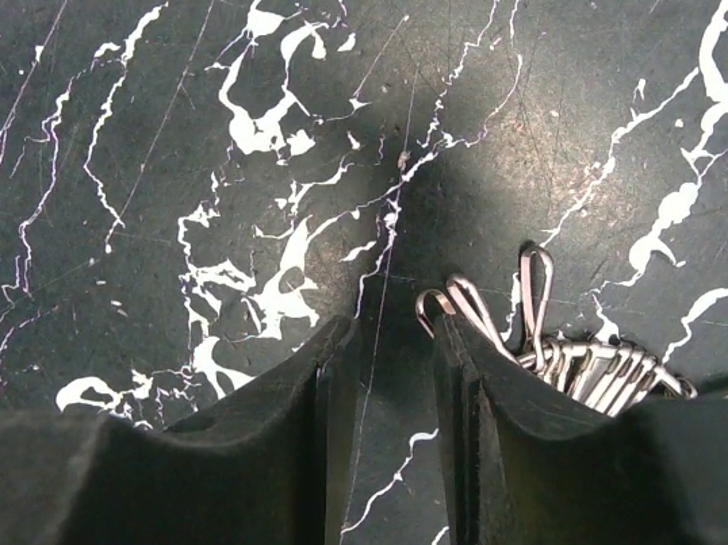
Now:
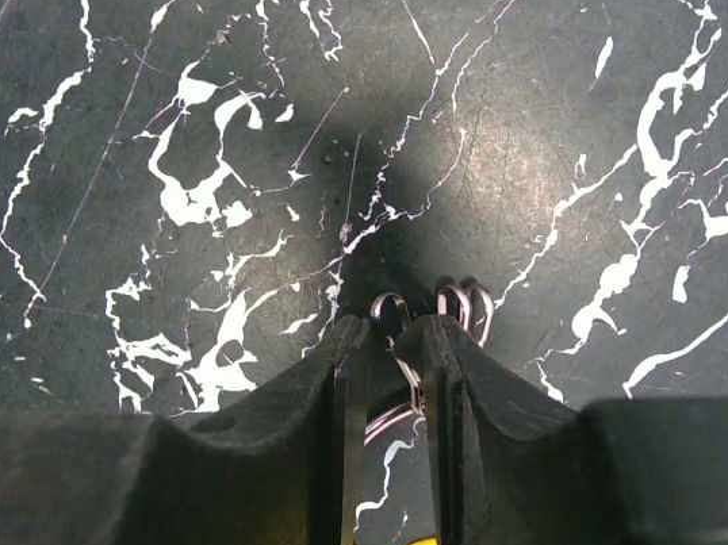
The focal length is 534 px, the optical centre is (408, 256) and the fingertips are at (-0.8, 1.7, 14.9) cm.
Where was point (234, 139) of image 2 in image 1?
[299, 69]
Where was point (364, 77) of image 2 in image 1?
[424, 5]
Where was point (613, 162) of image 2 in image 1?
[674, 87]
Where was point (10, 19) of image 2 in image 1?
out of view
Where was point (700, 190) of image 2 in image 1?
out of view
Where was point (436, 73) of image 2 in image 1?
out of view
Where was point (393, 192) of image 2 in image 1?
[450, 120]
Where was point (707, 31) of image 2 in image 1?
out of view
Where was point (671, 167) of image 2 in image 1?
out of view
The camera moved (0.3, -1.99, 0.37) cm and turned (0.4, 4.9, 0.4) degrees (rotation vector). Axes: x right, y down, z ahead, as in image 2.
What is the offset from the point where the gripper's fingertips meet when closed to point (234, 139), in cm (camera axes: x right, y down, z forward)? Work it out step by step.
Match in image 1: (299, 69)
Lens distortion: small
With the camera's turn undone = (299, 69) rotated by (-0.4, -4.9, -0.4) degrees = (249, 70)
Disparity in y = 70 - 139 = -69 px
Pixels from centre = 70 - 256 = -186 px
Depth = (focal length * move down - pixels from centre * move ahead) / disparity = (534 * (-1.99) - (-186) * 0.37) / (-69) = (-1062.66 - (-68.82)) / (-69) = -993.84 / (-69) = 14.4 cm
Right of the camera = (x - centre x) * depth / focal length = (234 - 408) * 14.4 / 534 = -4.7 cm
Down from the camera = (y - centre y) * depth / focal length = (139 - 256) * 14.4 / 534 = -3.2 cm
Offset = (right, down, depth) - fingertips = (-4.7, -3.2, 14.4) - (-0.8, 1.7, 14.9) = (-3.9, -4.9, -0.5) cm
If I closed now, would that point be between the fingertips? no
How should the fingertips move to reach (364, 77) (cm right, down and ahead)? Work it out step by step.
Match in image 1: (424, 5)
Lens distortion: small
With the camera's turn undone = (424, 5) rotated by (-0.4, -4.9, -0.4) degrees = (377, 9)
Disparity in y = 9 - 77 = -68 px
Pixels from centre = 9 - 256 = -247 px
Depth = (focal length * move down - pixels from centre * move ahead) / disparity = (534 * (-1.99) - (-247) * 0.37) / (-68) = (-1062.66 - (-91.39)) / (-68) = -971.27 / (-68) = 14.3 cm
Right of the camera = (x - centre x) * depth / focal length = (364 - 408) * 14.3 / 534 = -1.2 cm
Down from the camera = (y - centre y) * depth / focal length = (77 - 256) * 14.3 / 534 = -4.8 cm
Offset = (right, down, depth) - fingertips = (-1.2, -4.8, 14.3) - (-0.8, 1.7, 14.9) = (-0.4, -6.5, -0.6) cm
If I closed now, would that point be between the fingertips? no
